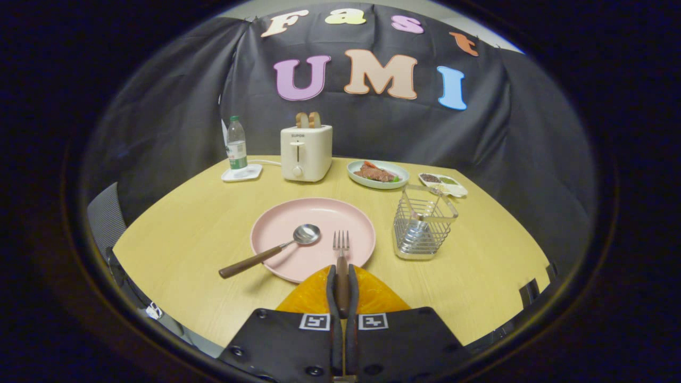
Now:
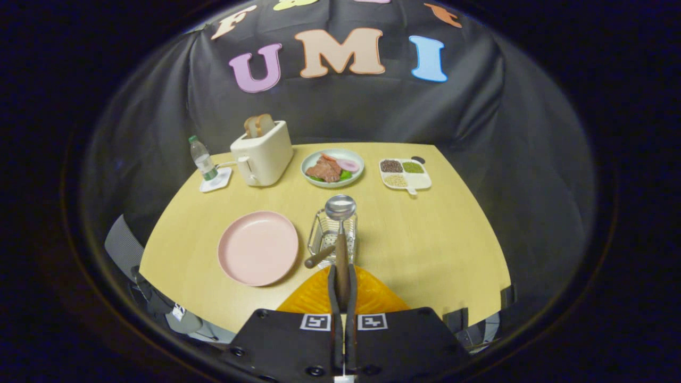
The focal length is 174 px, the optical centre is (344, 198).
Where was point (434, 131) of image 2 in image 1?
[456, 156]
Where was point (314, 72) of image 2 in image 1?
[357, 89]
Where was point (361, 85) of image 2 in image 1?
[395, 108]
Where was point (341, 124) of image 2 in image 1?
[374, 143]
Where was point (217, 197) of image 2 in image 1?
[243, 188]
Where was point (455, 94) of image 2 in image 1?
[472, 122]
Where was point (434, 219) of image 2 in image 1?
[479, 217]
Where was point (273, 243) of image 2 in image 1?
[332, 232]
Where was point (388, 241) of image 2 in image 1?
[453, 232]
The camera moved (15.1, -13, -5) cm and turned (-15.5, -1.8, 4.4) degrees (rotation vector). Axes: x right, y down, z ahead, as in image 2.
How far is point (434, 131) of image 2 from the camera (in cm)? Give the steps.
Same point in image 1: (456, 156)
Lens distortion: too large to triangulate
Depth ≈ 68.5 cm
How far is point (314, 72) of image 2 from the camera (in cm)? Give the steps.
Same point in image 1: (357, 89)
Lens distortion: too large to triangulate
Depth ≈ 53.2 cm
